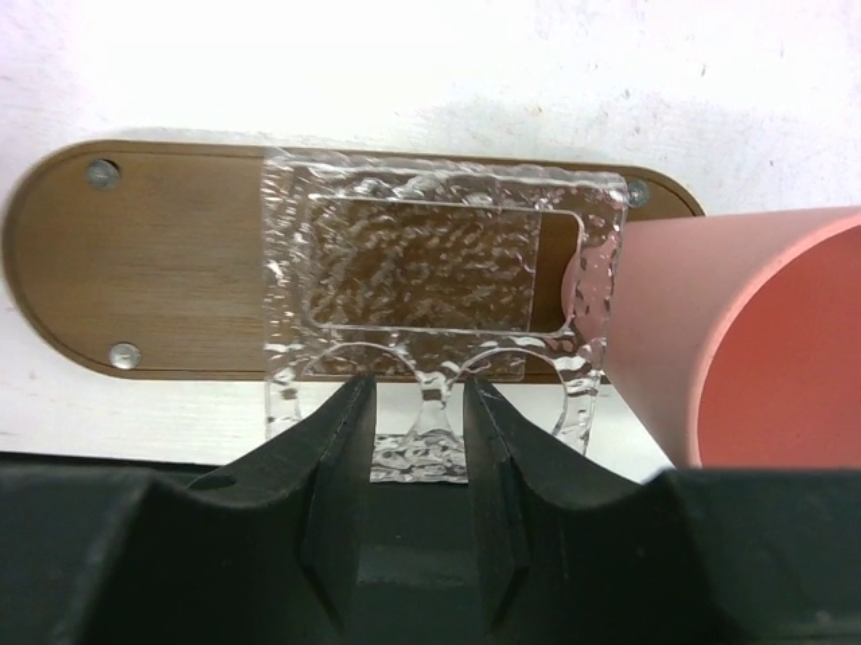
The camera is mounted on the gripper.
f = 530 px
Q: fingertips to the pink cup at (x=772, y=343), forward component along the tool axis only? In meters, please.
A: about 0.028 m
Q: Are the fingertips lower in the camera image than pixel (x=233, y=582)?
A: no
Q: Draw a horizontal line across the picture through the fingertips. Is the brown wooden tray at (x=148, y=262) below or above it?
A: above
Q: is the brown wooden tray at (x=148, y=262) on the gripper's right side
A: no
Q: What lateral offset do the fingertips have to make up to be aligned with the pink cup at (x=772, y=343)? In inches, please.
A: right by 4.8 in
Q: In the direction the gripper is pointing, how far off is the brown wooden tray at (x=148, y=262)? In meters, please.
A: about 0.079 m
